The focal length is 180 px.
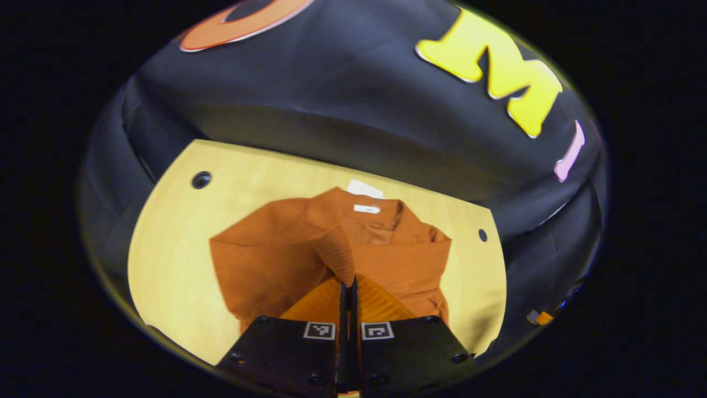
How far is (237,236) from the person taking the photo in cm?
22.7

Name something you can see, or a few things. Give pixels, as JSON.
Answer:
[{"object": "rust-orange garment", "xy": [265, 260]}]

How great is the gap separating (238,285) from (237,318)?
59 mm

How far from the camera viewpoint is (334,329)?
60 millimetres

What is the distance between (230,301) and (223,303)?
0.050 feet

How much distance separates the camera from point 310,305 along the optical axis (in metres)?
0.09

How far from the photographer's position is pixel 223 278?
18.2 cm

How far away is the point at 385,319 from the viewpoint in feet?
0.25

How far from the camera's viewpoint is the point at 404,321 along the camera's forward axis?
64 millimetres

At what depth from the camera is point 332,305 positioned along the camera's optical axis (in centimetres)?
9.0

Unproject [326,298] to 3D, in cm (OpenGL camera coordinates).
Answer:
(-1.7, -7.1, -10.0)

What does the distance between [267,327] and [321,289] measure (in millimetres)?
61

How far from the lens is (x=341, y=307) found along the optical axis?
0.09 meters

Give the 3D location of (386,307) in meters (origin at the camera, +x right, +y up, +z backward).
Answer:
(0.021, -0.071, -0.088)

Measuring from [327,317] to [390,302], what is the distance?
0.132 ft
